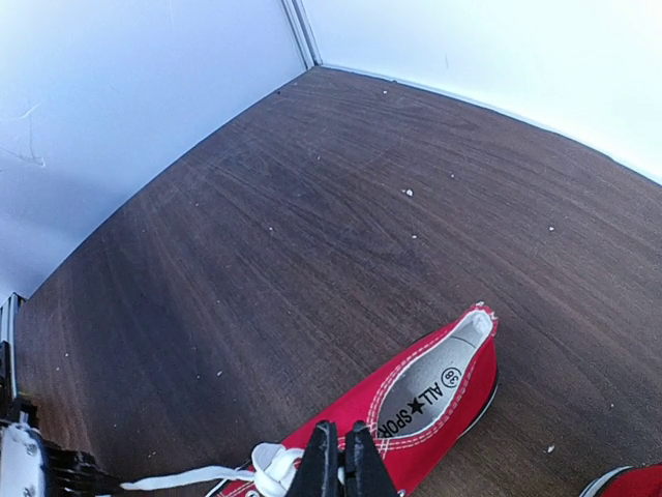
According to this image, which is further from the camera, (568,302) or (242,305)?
(242,305)

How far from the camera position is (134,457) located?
229mm

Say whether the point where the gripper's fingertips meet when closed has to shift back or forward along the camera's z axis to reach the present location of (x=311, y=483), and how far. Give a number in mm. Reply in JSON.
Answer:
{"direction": "back", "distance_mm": 31}

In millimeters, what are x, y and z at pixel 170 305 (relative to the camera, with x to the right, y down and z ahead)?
(-168, 60, 324)

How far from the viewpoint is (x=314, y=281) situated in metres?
0.298

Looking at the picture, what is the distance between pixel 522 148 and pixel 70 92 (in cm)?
61.5

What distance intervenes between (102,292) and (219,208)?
0.611 feet

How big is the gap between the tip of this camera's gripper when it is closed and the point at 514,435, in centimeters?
15.7

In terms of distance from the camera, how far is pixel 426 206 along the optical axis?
1.036 feet

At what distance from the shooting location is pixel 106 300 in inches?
14.05

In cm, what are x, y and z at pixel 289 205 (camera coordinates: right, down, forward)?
(-5.0, -4.3, 36.6)

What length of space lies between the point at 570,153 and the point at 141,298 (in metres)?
0.490

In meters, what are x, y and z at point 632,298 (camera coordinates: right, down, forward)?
(0.230, 0.041, 0.203)

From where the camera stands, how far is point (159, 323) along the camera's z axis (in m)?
0.314

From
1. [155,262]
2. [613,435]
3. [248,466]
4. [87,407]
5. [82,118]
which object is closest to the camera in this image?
[613,435]

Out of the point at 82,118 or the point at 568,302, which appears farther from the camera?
the point at 82,118

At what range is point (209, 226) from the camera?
38.2 cm

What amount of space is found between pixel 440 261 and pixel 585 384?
0.492 ft

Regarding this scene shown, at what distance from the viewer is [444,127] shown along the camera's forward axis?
38.1cm

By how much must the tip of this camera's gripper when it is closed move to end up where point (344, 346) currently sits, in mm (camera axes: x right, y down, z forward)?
(5, 20, 161)

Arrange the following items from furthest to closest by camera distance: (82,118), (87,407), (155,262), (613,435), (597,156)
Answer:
(82,118)
(155,262)
(597,156)
(87,407)
(613,435)

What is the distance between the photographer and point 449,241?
0.286 m

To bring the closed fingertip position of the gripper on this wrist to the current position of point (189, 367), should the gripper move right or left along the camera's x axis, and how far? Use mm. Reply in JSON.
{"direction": "left", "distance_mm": 129}

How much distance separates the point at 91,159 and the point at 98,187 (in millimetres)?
50

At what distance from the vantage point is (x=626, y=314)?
19.9 cm

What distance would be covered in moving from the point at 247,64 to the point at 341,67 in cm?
17.1

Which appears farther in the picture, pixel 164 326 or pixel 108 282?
pixel 108 282
